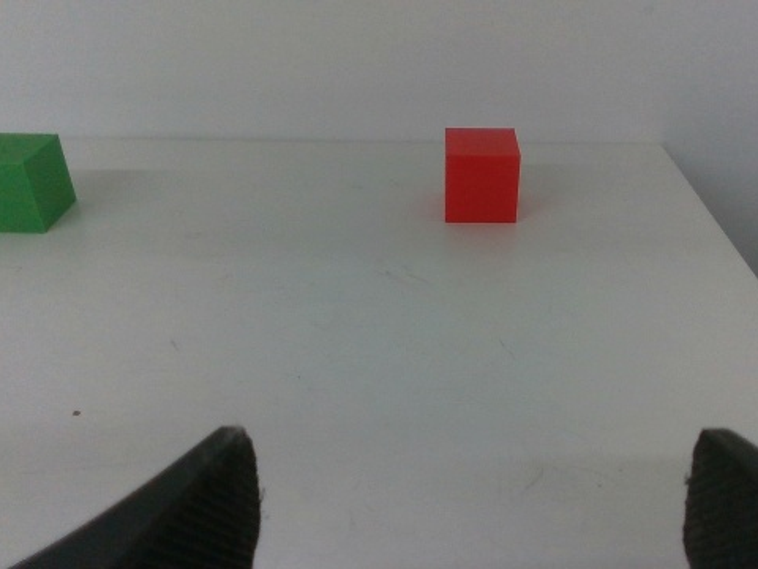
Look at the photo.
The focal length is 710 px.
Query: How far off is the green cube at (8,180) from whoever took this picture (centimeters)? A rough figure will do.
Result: roughly 46 centimetres
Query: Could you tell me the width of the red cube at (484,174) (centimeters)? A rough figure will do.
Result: roughly 5 centimetres
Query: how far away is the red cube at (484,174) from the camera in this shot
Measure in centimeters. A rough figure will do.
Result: roughly 47 centimetres
